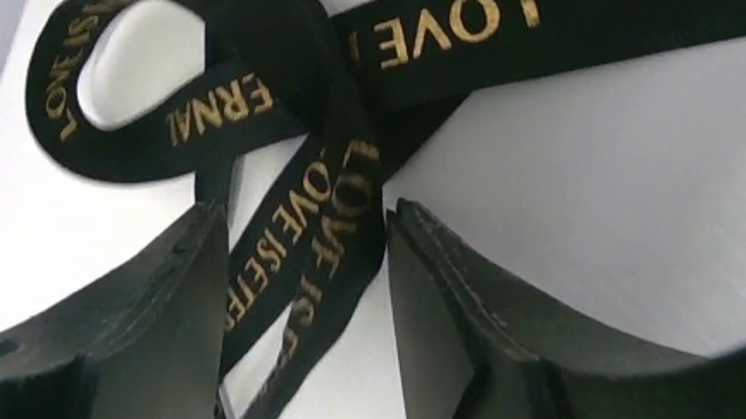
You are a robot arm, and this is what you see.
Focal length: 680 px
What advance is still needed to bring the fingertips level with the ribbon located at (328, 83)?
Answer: Roughly 1.3 inches.
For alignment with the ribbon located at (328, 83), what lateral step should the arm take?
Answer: Should be 0.2 inches right.
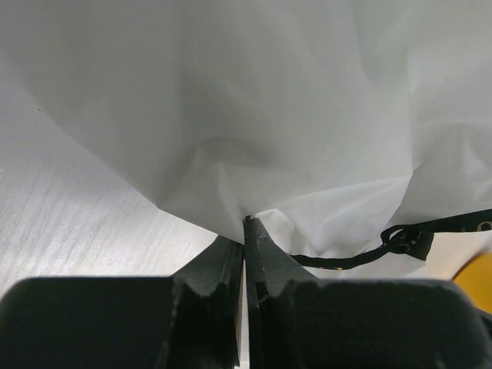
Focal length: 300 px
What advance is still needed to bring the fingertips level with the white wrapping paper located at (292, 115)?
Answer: Roughly 1.8 inches.
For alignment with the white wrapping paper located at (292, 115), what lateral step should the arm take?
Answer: Should be 1.1 inches right.
